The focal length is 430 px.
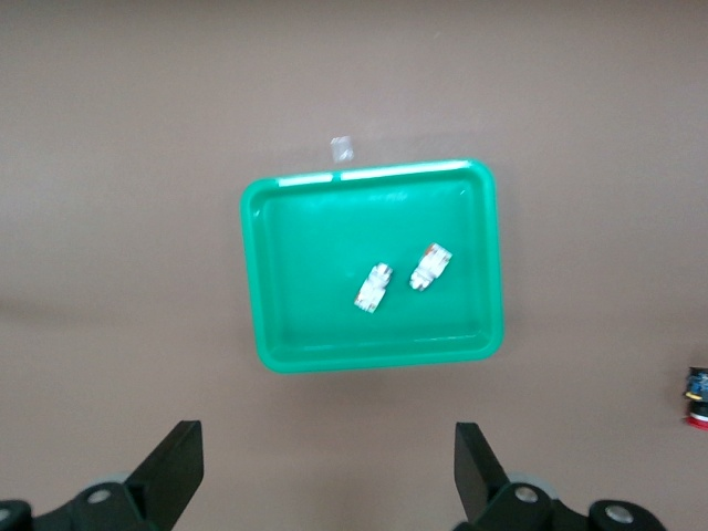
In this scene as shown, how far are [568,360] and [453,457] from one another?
215 millimetres

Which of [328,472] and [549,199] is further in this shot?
[328,472]

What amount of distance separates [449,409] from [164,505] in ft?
1.786

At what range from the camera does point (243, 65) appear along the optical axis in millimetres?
566

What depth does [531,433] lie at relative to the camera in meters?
0.611

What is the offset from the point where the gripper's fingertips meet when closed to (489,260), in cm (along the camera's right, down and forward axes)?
(18.2, -7.5, 39.4)

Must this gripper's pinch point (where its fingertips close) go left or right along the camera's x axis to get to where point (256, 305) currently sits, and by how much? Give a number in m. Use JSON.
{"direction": "left", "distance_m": 0.126}

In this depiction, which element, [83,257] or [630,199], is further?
[83,257]

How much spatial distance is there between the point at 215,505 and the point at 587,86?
79.7 centimetres

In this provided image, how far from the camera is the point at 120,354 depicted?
24.99 inches

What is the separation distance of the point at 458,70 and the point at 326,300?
0.352m

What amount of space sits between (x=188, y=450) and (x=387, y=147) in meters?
0.494

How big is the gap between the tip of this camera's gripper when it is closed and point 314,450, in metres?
0.518

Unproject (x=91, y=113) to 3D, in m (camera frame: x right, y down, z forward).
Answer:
(-0.368, -0.217, 0.587)

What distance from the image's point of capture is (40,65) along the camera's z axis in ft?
1.911

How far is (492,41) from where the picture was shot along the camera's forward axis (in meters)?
0.542

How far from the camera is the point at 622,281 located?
1.891ft

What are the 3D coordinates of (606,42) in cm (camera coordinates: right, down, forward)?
(31.4, -28.7, 53.5)

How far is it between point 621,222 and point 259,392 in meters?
0.554

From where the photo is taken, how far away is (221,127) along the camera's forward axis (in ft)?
1.899

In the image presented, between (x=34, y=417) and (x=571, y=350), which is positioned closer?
(x=571, y=350)

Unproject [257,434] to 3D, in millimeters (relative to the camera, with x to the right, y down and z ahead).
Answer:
(-150, 245, 638)

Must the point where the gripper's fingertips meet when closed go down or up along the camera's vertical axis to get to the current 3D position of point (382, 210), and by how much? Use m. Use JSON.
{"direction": "up", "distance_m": 0.143}

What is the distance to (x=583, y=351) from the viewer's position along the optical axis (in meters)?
0.594

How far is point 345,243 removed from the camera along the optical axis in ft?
1.953
